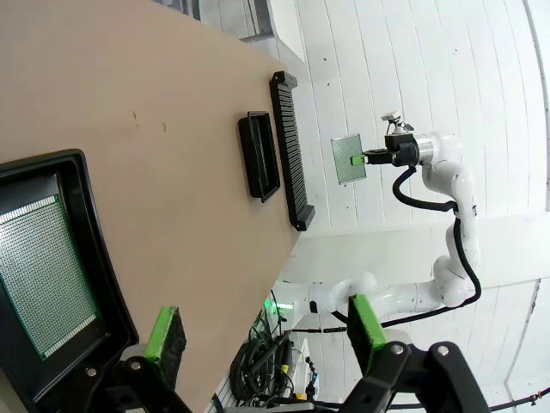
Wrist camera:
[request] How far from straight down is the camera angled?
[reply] 73 deg
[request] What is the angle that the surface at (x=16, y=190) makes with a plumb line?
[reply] 87 deg
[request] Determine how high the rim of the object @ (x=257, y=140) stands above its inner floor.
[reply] 2.3 centimeters
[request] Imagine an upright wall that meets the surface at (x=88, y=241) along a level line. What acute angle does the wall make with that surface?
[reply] 5 deg
